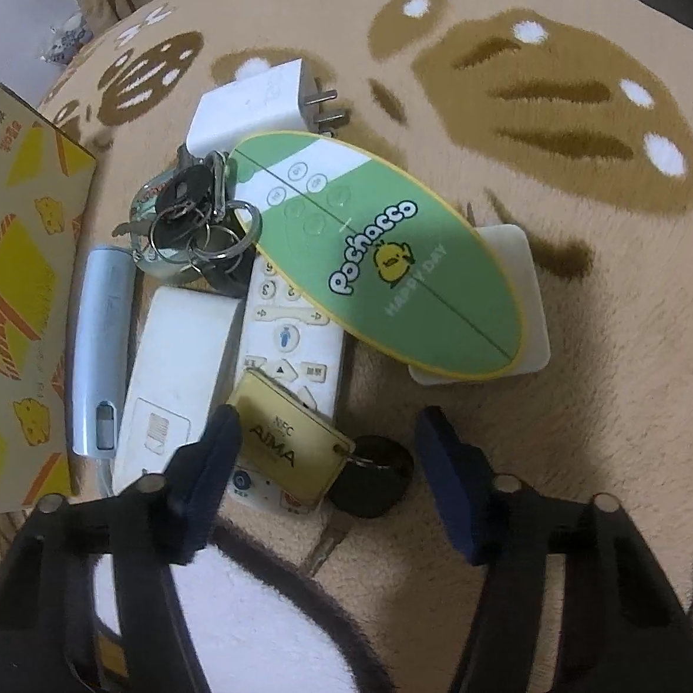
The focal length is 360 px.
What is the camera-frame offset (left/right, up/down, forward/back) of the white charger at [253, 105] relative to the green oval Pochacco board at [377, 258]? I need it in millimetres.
51 left, 82 up, 37 forward

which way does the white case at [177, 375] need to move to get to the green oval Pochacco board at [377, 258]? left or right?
right

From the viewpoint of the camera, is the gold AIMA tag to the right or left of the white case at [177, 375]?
right

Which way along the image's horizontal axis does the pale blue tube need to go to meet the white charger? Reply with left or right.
right

